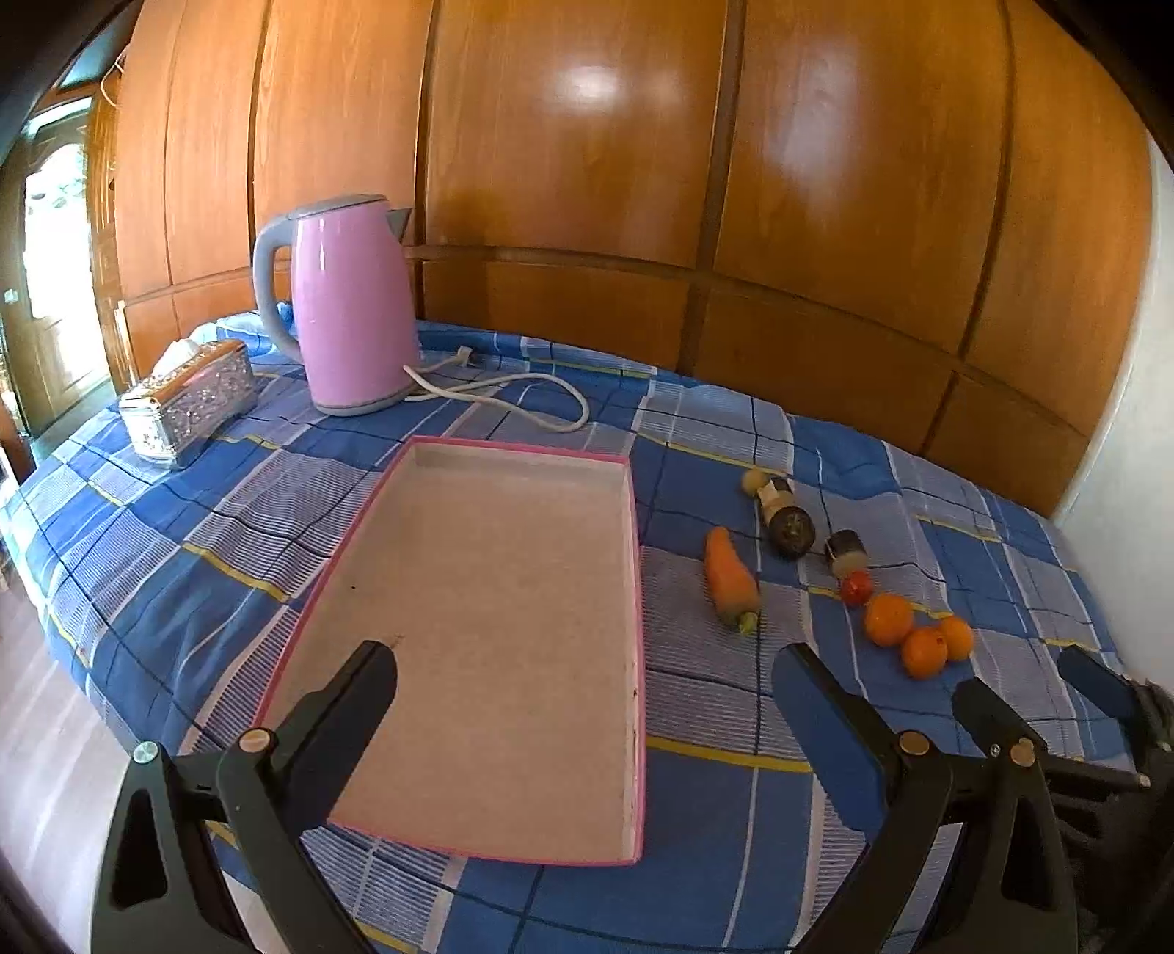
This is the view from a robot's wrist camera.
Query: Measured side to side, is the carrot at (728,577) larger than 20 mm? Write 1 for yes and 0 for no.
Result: 1
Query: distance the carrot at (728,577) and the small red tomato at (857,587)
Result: 117 mm
